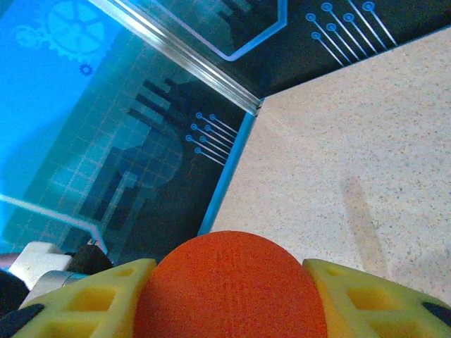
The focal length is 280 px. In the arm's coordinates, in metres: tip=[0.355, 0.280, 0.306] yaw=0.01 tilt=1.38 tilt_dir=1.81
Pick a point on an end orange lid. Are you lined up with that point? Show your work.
End orange lid: at (227, 284)
Spot straight below the gripper: (230, 274)
Error right in the picture ≈ 0.012 m
Error up in the picture ≈ -0.011 m
Picture right, in the arm's axes = (cos(yaw), sin(yaw)) = (cos(0.01), sin(0.01)) = (1.000, 0.010)
Picture up, in the arm's axes = (-sin(yaw), cos(yaw)) = (-0.010, 1.000)
Move = error right * picture right + error up * picture up = 0.012 * (1.000, 0.010) + (-0.011) * (-0.010, 1.000) = (0.012, -0.011) m
New position = tip + move = (0.355, 0.280) + (0.012, -0.011) = (0.367, 0.269) m
Distance to move = sqrt(0.012^2 + (-0.011)^2) = 0.016 m
Lined up (within 0.02 m)? 0.016 < 0.02, so yes
